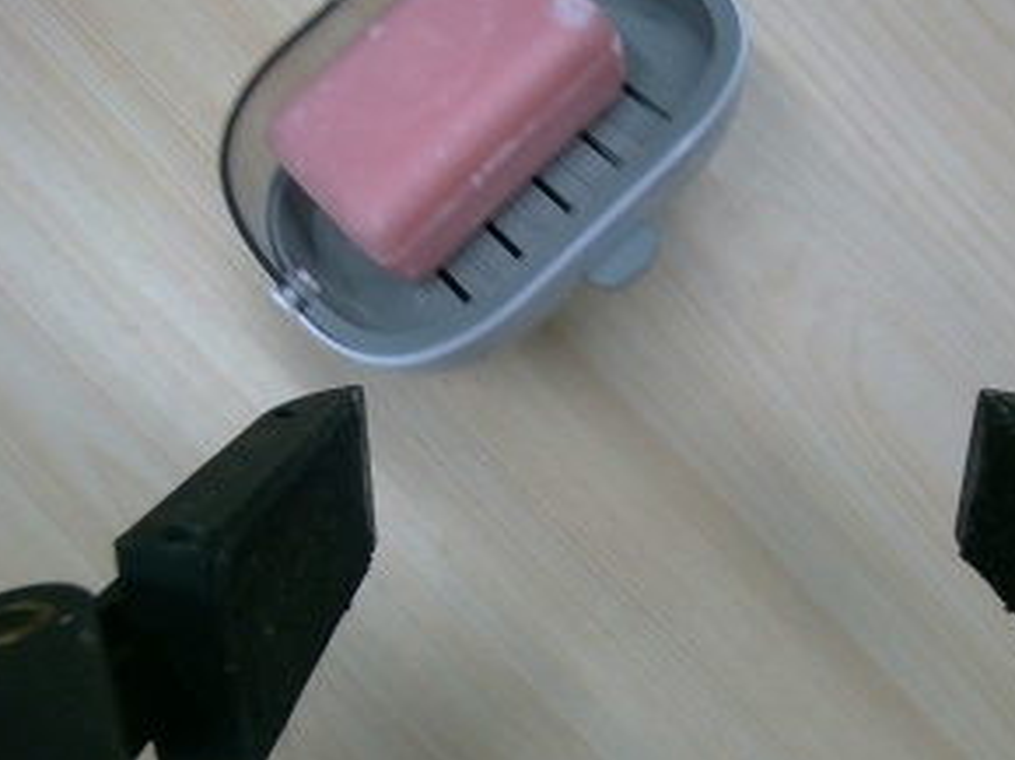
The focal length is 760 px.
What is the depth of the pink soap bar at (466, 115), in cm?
17.5
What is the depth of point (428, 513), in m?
0.227
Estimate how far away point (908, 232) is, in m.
0.238
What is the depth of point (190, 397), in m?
0.223
